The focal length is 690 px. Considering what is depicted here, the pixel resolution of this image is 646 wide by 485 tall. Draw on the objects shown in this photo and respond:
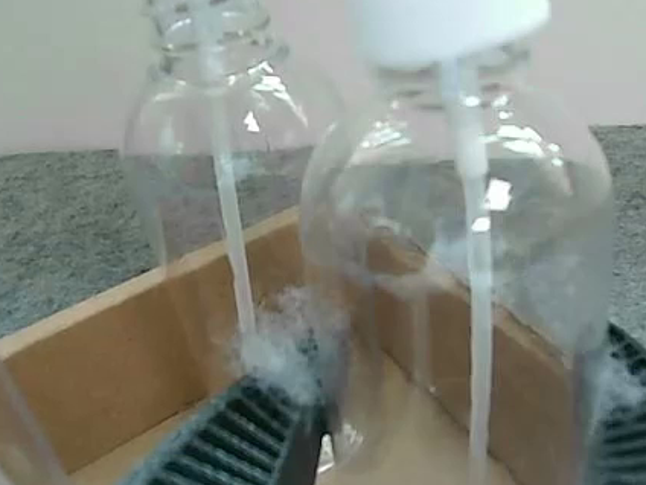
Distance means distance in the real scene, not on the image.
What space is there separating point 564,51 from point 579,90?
1.8cm

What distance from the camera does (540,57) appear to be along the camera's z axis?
26.1cm

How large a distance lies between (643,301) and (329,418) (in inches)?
4.36

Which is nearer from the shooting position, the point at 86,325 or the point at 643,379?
the point at 643,379

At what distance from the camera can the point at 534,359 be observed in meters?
0.09

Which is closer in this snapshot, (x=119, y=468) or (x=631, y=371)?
(x=631, y=371)

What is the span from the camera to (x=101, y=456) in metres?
0.17

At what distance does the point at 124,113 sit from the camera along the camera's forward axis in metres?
0.31

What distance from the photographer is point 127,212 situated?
0.853 feet

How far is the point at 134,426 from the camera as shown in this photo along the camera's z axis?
17.4cm

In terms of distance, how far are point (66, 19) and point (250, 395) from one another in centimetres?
23.0

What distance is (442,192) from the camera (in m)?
0.09

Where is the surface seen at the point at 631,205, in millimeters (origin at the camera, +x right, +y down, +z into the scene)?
(97, -12, 211)

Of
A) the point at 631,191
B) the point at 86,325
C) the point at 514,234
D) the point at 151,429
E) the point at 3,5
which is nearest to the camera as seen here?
the point at 514,234

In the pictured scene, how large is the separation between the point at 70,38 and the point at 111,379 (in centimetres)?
18.1

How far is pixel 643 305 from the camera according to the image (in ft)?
0.58

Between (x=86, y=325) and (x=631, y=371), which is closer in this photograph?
(x=631, y=371)

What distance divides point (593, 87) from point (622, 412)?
0.20 meters

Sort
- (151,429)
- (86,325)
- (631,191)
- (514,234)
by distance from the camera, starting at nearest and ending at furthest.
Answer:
(514,234) < (86,325) < (151,429) < (631,191)

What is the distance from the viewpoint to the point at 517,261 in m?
0.09

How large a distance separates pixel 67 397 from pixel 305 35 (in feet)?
0.55

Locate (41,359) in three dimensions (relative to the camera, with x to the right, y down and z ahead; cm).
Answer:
(-6.0, 2.5, 15.1)

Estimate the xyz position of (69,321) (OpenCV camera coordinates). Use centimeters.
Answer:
(-5.4, 1.7, 15.2)
